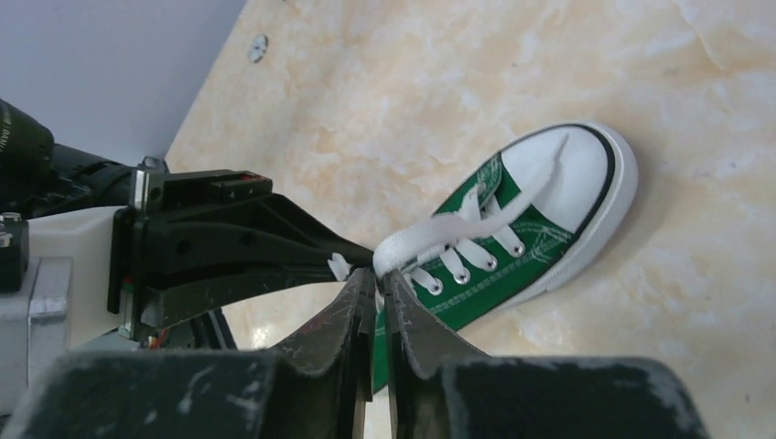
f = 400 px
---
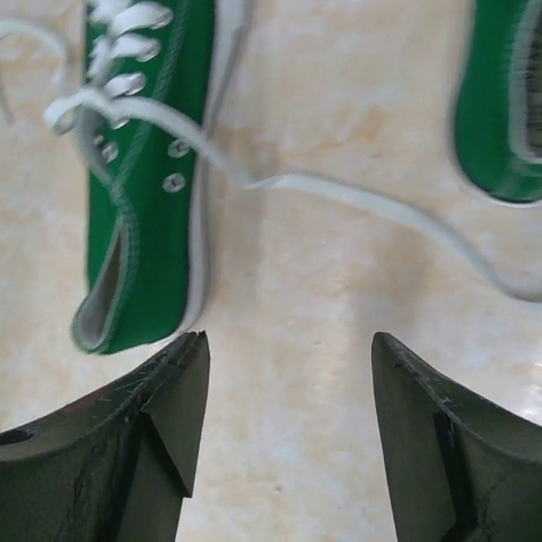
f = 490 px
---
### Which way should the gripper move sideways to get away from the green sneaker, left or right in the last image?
Right

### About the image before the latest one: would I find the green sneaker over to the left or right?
Right

